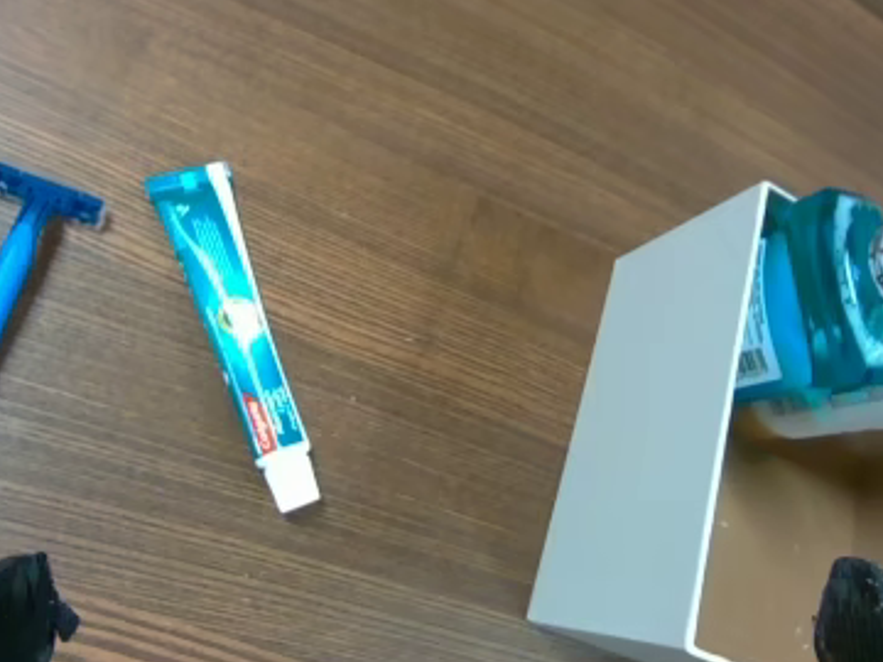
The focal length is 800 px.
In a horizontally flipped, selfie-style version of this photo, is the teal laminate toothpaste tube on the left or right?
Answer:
Right.
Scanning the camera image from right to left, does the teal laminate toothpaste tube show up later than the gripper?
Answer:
Yes.
